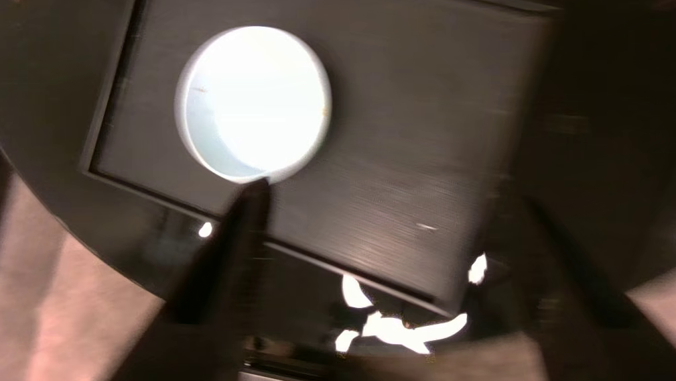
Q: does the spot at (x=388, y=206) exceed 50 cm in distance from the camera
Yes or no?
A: No
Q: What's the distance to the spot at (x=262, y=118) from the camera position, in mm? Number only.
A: 392
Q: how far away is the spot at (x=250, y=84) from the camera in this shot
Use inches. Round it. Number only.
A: 16
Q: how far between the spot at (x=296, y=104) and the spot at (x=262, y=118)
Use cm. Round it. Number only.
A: 3
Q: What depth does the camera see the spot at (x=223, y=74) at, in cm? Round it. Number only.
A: 40
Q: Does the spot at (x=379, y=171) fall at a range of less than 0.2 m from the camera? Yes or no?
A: No
